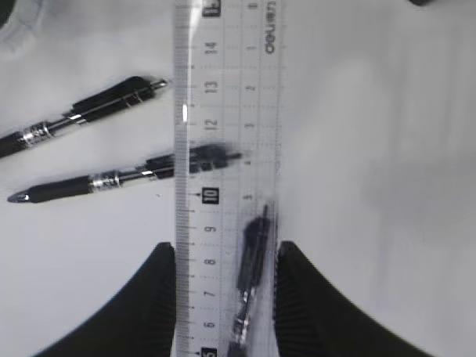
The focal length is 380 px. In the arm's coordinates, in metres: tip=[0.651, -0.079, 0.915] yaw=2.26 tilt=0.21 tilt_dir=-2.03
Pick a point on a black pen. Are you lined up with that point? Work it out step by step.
Black pen: at (135, 90)
Where the gripper would land: (224, 249)
Error right in the image ≈ -0.059 m
Error up in the image ≈ 0.047 m
Image right, in the arm's axes = (cos(yaw), sin(yaw)) = (cos(2.26), sin(2.26)) = (-0.636, 0.772)
Image up, in the arm's axes = (-sin(yaw), cos(yaw)) = (-0.772, -0.636)
Move = error right · image right + error up · image up = -0.059 · (-0.636, 0.772) + 0.047 · (-0.772, -0.636) = (0.001, -0.075) m
New position = tip + move = (0.651, -0.079) + (0.001, -0.075) = (0.652, -0.154) m
Distance to move = √(0.001² + (-0.075)²) = 0.075 m
Lined up (within 0.02 m)? 0.075 ≥ 0.02, so no
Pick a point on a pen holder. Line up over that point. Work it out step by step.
Pen holder: at (7, 23)
Where the gripper would land: (224, 249)
Error right in the image ≈ -0.121 m
Error up in the image ≈ 0.081 m
Image right, in the arm's axes = (cos(yaw), sin(yaw)) = (cos(2.26), sin(2.26)) = (-0.636, 0.772)
Image up, in the arm's axes = (-sin(yaw), cos(yaw)) = (-0.772, -0.636)
Move = error right · image right + error up · image up = -0.121 · (-0.636, 0.772) + 0.081 · (-0.772, -0.636) = (0.014, -0.145) m
New position = tip + move = (0.651, -0.079) + (0.014, -0.145) = (0.665, -0.224) m
Distance to move = √(0.014² + (-0.145)²) = 0.146 m
Lined up before moving (within 0.02 m)? 0.146 ≥ 0.02, so no
